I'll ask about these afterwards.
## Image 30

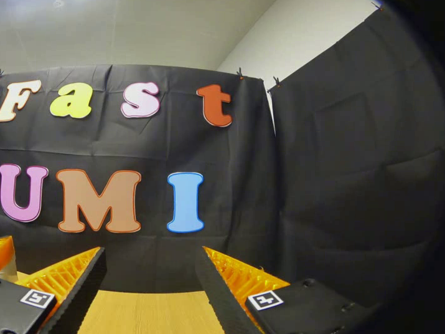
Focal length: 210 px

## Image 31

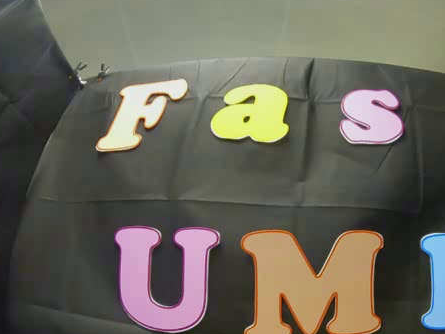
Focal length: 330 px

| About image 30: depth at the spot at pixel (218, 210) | 86 cm |
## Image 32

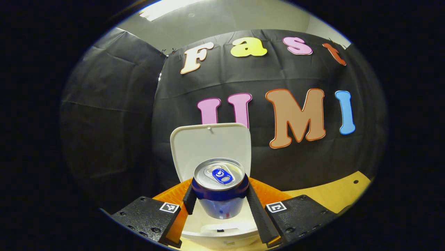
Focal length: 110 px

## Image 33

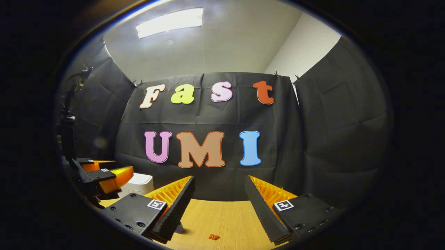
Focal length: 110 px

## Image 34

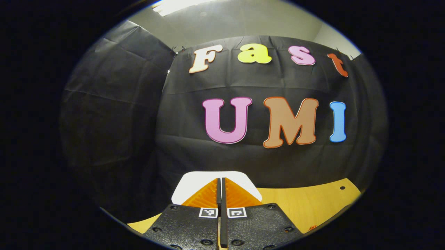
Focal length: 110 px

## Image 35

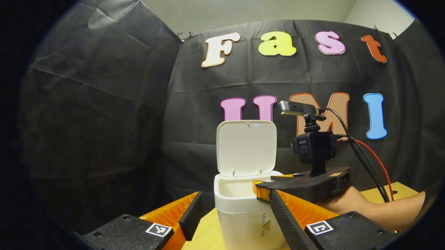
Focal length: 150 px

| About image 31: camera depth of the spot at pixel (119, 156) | 96 cm |
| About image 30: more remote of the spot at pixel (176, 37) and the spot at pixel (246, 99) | the spot at pixel (176, 37) |
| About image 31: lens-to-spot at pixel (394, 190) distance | 69 cm |
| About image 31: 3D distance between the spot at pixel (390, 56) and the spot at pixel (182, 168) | 211 cm |
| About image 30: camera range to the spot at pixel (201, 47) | 226 cm |
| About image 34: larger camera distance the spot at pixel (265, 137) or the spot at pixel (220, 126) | the spot at pixel (220, 126) |
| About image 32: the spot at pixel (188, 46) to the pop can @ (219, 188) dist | 113 cm |
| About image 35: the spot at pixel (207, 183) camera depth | 83 cm |
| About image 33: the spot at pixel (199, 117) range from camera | 86 cm |
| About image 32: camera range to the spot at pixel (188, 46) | 70 cm |
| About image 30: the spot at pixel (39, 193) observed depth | 57 cm |
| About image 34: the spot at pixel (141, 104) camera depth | 59 cm |
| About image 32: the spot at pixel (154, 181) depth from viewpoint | 64 cm |
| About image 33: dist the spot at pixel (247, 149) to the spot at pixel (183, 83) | 94 cm |
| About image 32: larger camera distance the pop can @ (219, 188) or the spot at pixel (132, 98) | the spot at pixel (132, 98) |
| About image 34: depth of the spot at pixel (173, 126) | 75 cm |
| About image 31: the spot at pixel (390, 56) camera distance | 214 cm |
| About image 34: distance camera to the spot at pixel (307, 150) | 46 cm |
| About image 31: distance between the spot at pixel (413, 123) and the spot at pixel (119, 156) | 87 cm |
